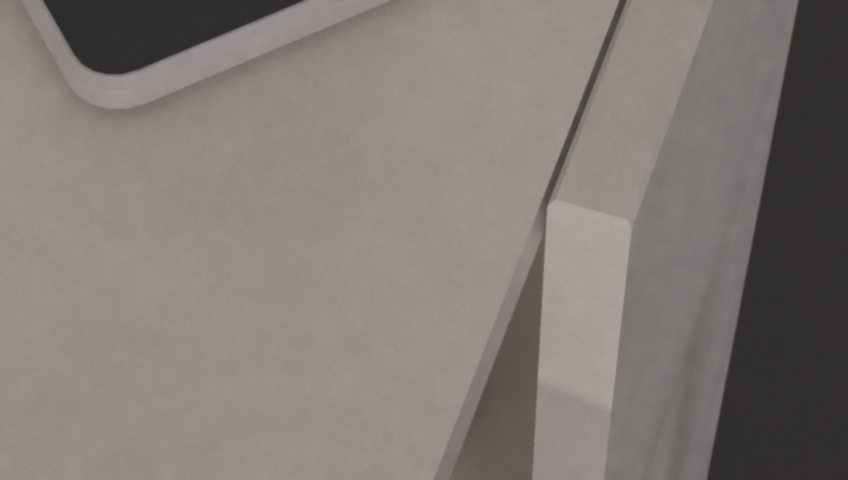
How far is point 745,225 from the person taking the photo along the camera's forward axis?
63.5 cm

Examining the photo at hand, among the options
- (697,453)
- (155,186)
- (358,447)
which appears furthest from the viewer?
(697,453)

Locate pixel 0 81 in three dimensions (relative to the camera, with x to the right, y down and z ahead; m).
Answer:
(-0.070, -0.026, 0.379)

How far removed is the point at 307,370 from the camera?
1.140ft

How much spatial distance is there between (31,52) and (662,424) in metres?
0.212

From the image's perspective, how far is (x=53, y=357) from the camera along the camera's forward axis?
349 mm

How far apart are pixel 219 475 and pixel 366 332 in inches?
1.28

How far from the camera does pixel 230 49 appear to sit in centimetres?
37.4

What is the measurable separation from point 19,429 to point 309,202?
0.059 m

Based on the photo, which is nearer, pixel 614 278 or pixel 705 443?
pixel 614 278

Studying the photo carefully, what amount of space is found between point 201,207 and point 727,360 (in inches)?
15.54

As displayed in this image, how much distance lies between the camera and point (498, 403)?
23.04 inches

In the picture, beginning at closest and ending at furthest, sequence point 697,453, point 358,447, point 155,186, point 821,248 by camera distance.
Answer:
point 358,447 < point 155,186 < point 697,453 < point 821,248

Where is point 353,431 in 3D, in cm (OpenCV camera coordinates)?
(-1.1, 2.9, 34.1)

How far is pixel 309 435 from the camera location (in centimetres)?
34.1

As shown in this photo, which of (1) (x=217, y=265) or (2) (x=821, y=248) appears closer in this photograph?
(1) (x=217, y=265)

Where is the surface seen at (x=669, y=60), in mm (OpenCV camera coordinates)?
(41, -30, 380)

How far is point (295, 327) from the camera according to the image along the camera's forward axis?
35.2 centimetres

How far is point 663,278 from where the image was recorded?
0.439 meters

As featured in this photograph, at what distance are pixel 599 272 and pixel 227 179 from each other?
63 millimetres

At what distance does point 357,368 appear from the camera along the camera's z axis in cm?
34.8

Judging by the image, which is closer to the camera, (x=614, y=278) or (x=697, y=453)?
(x=614, y=278)

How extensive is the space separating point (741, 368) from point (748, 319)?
22 millimetres
